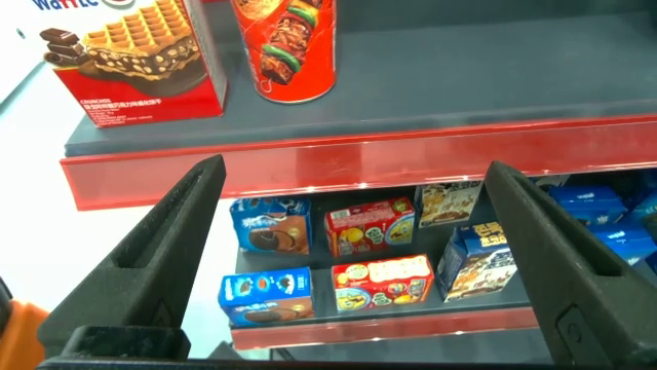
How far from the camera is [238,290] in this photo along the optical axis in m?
0.51

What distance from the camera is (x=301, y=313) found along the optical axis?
1.786ft

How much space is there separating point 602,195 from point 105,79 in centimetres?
68.8

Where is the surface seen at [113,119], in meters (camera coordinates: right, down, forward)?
(-0.161, -0.053, 0.249)

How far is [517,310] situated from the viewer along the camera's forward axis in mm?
563

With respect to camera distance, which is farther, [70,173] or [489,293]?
[489,293]

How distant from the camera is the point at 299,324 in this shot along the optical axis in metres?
0.56

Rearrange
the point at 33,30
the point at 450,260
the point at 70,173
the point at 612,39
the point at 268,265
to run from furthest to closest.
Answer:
1. the point at 268,265
2. the point at 450,260
3. the point at 612,39
4. the point at 70,173
5. the point at 33,30

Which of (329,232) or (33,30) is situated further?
(329,232)

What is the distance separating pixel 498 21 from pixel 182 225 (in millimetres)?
364

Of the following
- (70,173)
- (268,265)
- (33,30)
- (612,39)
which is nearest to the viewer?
(33,30)

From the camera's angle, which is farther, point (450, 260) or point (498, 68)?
point (450, 260)

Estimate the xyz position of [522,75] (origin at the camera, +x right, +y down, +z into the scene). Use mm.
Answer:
(156, -92, 269)

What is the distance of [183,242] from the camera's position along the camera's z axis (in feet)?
0.30

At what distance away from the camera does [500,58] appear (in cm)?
28.6

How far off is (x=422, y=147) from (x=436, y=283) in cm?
43.0

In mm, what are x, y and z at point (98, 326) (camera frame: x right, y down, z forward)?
(-44, 26, 64)

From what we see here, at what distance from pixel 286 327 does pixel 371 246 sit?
21.1 centimetres

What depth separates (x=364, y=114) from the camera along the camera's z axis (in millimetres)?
247

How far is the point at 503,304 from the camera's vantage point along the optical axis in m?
0.56

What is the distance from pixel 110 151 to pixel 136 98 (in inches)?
1.78

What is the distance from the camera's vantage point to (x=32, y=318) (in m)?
0.32

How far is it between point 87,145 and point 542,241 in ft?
0.93
